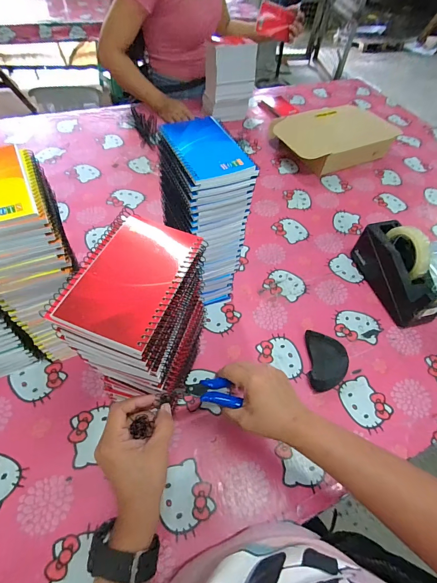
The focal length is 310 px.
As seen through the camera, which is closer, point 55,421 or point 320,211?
point 55,421

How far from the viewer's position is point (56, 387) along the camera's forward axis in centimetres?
49.2

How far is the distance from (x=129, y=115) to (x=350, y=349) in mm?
973

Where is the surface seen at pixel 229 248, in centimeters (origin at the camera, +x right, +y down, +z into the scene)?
(1.7, -6.8, 49.2)

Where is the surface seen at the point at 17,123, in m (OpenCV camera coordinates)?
(-0.619, -0.520, 0.950)

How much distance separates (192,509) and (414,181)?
0.998 m

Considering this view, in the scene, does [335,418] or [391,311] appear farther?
[391,311]

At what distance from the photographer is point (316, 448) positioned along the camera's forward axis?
0.326 metres

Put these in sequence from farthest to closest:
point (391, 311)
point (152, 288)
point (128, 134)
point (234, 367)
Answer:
point (128, 134), point (391, 311), point (234, 367), point (152, 288)

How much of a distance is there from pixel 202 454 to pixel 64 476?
0.630 ft

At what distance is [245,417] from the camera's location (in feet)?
1.149

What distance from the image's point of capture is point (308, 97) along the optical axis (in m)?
1.194

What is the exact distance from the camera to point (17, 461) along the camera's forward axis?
1.416 ft

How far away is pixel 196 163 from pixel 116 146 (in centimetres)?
64.7

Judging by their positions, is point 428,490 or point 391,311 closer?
point 428,490

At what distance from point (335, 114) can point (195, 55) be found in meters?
0.503

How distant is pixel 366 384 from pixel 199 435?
0.977 feet

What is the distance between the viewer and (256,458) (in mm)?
456

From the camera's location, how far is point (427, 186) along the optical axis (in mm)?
902

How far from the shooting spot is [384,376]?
1.783ft

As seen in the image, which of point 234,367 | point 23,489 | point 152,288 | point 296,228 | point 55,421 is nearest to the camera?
point 152,288

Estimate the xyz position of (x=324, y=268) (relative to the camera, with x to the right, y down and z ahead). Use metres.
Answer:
(0.234, -0.051, 0.682)

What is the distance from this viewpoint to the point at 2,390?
485mm
